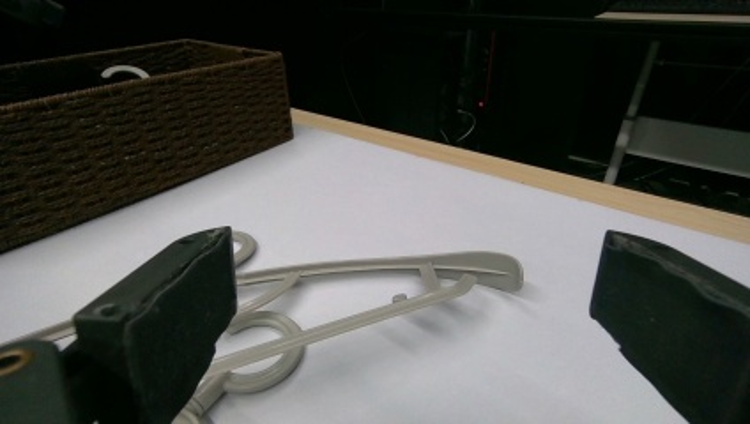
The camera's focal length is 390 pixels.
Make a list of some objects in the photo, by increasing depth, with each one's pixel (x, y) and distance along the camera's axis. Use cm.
1. white plastic hook: [243, 384], 22.8 cm
2. gray plastic hanger: [446, 278], 30.8 cm
3. brown wicker basket: [87, 136], 37.4 cm
4. white plastic hook: [114, 69], 58.5 cm

